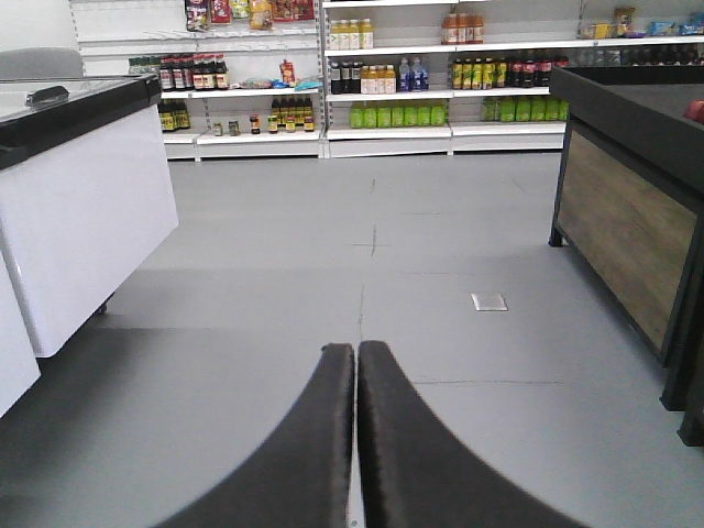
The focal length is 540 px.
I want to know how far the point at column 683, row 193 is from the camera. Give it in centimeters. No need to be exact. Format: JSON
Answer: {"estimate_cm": 135}
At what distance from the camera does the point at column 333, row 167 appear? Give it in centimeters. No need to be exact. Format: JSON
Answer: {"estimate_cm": 372}
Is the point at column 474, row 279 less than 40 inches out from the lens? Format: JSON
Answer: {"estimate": false}
